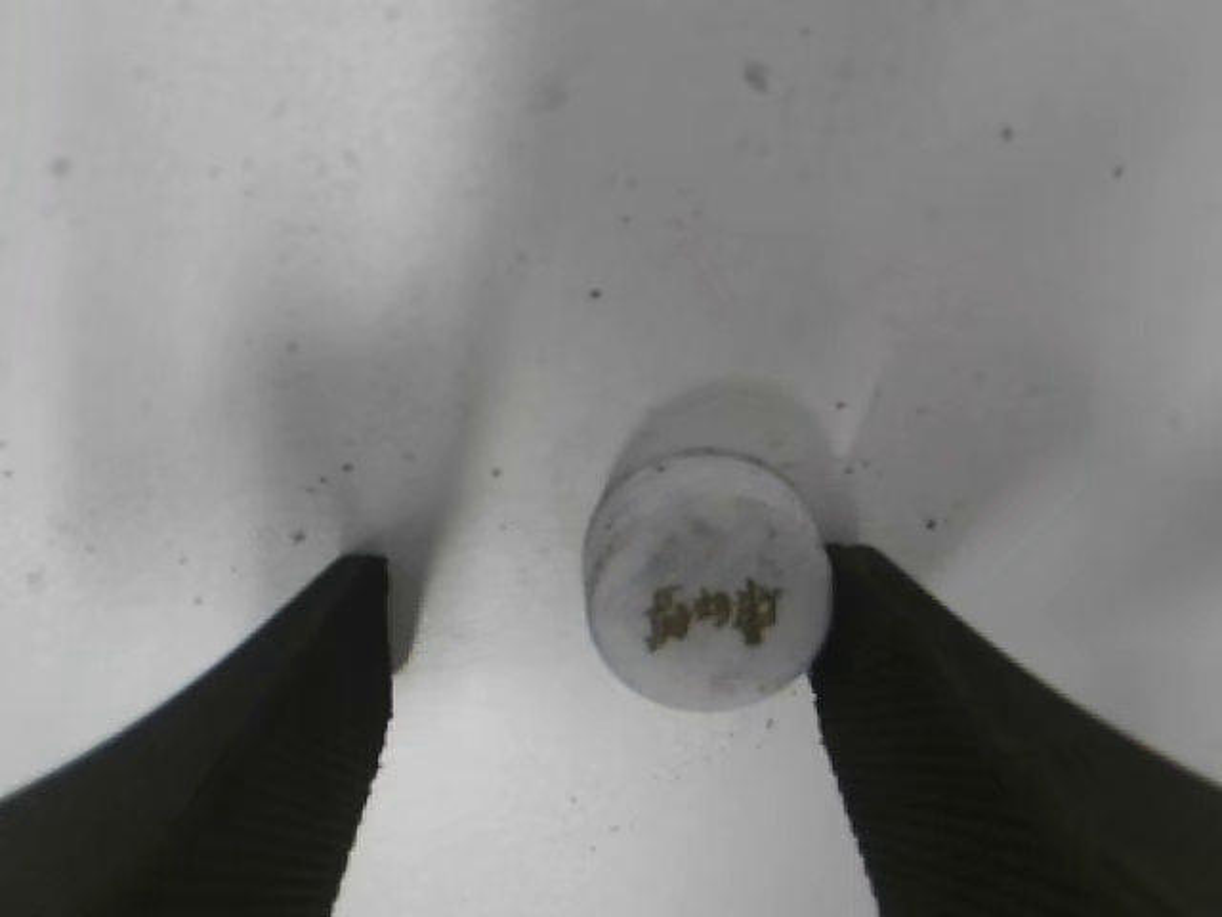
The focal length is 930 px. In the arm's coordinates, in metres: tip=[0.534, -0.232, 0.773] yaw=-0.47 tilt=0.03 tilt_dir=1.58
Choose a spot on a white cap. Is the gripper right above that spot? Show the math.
White cap: pixel (707, 583)
Going straight down, the gripper lands at: (606, 620)
Offset right in the picture ~ 0.012 m
Offset up in the picture ~ 0.013 m
Picture right, in the arm's axes = (cos(yaw), sin(yaw)) = (cos(-0.47), sin(-0.47)) = (0.892, -0.453)
Picture up, in the arm's axes = (-sin(yaw), cos(yaw)) = (0.453, 0.892)
Move = offset right * picture right + offset up * picture up = 0.012 * (0.892, -0.453) + 0.013 * (0.453, 0.892) = (0.017, 0.006) m
Goal = tip + move = (0.534, -0.232) + (0.017, 0.006) = (0.551, -0.226) m
Length of the move = sqrt(0.017**2 + 0.006**2) = 0.018 m
Lined up (within 0.02 m)? 0.018 < 0.02, so yes
